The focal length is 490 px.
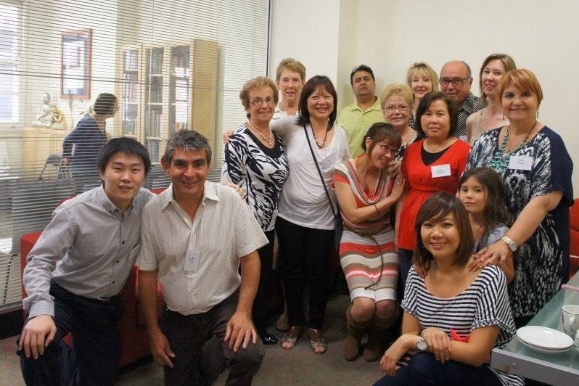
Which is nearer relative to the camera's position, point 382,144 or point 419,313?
point 419,313

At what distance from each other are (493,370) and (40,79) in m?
3.01

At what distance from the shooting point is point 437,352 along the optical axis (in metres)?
1.74

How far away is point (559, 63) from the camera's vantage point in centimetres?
366

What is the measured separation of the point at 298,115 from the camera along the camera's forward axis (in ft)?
10.3

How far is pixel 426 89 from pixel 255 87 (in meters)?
1.28

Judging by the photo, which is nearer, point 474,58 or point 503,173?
point 503,173

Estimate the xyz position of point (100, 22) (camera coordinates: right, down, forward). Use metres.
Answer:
(-1.31, -1.18, 3.40)

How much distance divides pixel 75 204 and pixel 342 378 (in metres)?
1.65

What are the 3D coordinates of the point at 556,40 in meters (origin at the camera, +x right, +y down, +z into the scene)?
(1.99, -1.13, 3.67)

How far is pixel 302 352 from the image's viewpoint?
2.96m

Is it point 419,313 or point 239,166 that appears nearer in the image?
point 419,313

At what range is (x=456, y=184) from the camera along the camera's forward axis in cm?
245

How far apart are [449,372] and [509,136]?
1.10m

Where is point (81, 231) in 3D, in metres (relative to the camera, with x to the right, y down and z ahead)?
(-0.88, 0.16, 2.07)

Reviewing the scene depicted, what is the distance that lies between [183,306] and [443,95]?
1628 millimetres

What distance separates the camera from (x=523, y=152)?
2.12 meters

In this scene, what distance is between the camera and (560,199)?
2.08 meters

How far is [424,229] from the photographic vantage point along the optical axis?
6.13 feet

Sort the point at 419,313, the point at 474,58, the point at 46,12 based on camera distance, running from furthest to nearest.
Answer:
1. the point at 474,58
2. the point at 46,12
3. the point at 419,313

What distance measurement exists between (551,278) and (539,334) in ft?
2.91

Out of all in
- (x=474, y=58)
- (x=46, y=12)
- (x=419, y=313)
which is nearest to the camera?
(x=419, y=313)

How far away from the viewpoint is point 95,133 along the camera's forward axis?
3.43 metres
